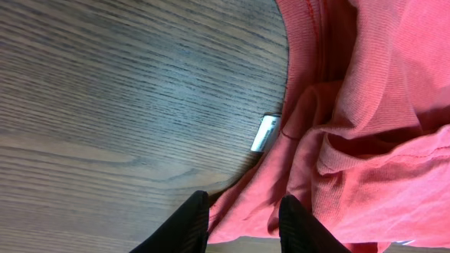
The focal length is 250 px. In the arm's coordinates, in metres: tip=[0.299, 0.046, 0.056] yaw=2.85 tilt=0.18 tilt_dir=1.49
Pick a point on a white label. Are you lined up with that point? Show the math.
White label: pixel (266, 135)
Spot straight below the gripper: (240, 106)
Offset right in the image ≈ 0.016 m
Offset up in the image ≈ -0.023 m
Image right, in the arm's axes = (cos(yaw), sin(yaw)) = (cos(2.85), sin(2.85)) = (-0.958, 0.287)
Image up, in the arm's axes = (-sin(yaw), cos(yaw)) = (-0.287, -0.958)
Move = offset right × image right + offset up × image up = 0.016 × (-0.958, 0.287) + (-0.023) × (-0.287, -0.958) = (-0.009, 0.027) m
Target = tip + move = (0.299, 0.046) + (-0.009, 0.027) = (0.290, 0.073) m
Distance to move = √((-0.009)² + 0.027²) = 0.028 m
Lined up (within 0.02 m)? 0.028 ≥ 0.02, so no
